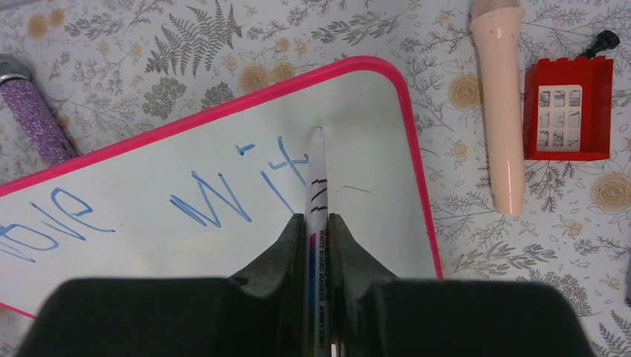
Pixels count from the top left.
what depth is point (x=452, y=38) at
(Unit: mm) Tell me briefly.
The estimated depth of point (x=452, y=38) from the camera is 366 mm.
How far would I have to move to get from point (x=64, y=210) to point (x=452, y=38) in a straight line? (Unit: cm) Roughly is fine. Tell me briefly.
The distance of point (x=64, y=210) from point (x=452, y=38) is about 41 cm.
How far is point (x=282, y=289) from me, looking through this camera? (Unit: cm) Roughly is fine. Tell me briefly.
Point (x=282, y=289) has a depth from the camera of 7 cm.
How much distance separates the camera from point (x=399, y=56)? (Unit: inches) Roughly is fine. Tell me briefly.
The distance between the lens and point (x=399, y=56) is 15 in.
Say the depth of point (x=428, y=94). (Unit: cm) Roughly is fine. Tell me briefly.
The range from the camera to point (x=428, y=94) is 37 cm.
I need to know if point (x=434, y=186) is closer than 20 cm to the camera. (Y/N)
N
